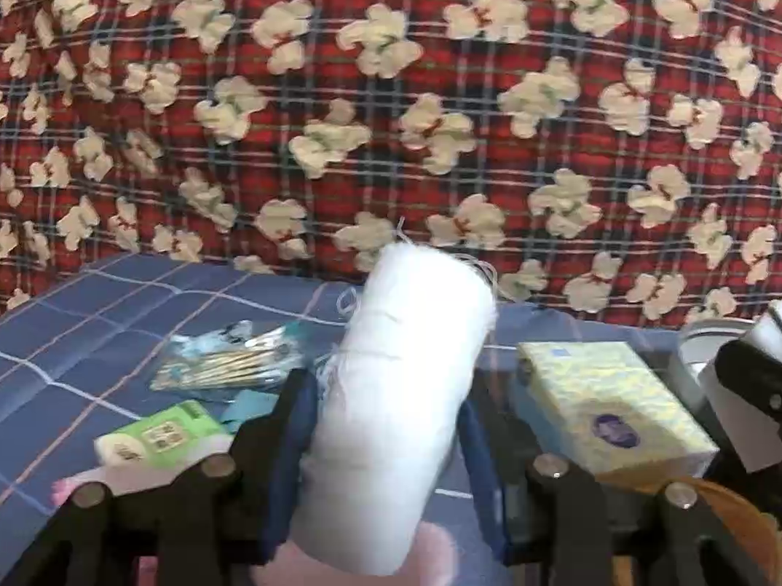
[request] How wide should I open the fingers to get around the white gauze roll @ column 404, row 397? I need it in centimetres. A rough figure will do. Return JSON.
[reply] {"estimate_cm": 3}
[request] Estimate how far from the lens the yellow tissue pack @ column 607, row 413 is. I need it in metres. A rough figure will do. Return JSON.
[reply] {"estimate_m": 0.22}
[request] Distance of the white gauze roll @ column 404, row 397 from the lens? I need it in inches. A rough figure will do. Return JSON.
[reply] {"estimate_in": 4}
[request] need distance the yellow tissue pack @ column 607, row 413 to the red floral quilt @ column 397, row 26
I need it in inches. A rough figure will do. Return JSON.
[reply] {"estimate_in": 14}
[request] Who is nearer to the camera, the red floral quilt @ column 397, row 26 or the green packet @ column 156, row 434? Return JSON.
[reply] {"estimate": "green packet"}
